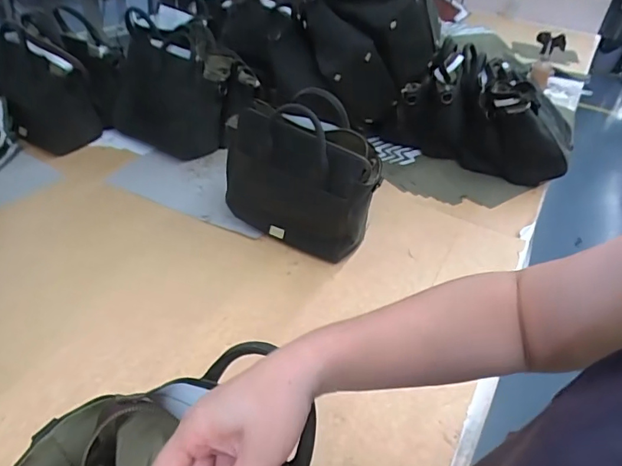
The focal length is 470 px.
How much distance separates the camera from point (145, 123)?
966 mm

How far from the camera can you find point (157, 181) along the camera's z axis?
0.898 m

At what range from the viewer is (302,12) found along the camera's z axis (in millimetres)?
1004

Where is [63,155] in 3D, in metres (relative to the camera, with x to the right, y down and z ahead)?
(-0.525, -0.165, 0.987)

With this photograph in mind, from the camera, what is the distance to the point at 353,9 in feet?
2.965

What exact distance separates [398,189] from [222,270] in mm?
434

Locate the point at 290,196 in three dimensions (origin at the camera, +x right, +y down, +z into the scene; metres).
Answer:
(-0.032, -0.056, 0.719)

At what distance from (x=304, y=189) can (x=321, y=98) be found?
14.5cm

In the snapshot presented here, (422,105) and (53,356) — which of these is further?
(422,105)

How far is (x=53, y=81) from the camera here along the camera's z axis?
0.876 m

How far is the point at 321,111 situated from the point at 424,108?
419mm

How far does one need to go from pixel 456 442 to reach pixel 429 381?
25.2 centimetres

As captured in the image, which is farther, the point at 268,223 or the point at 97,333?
the point at 268,223

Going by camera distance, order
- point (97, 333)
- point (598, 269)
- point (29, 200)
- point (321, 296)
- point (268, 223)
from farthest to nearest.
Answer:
point (29, 200)
point (268, 223)
point (321, 296)
point (97, 333)
point (598, 269)

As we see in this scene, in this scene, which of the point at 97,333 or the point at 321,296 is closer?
the point at 97,333

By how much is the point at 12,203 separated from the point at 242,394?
2.564 ft

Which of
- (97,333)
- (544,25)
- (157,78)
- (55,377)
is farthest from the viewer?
(544,25)

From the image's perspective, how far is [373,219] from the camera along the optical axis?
892 mm

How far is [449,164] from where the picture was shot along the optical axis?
1118mm

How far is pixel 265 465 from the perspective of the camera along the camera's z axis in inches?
10.87

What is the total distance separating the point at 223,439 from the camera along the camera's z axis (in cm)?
28.4

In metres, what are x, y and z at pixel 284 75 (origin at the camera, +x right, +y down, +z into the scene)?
(-0.054, -0.325, 0.957)

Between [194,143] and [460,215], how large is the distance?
580mm
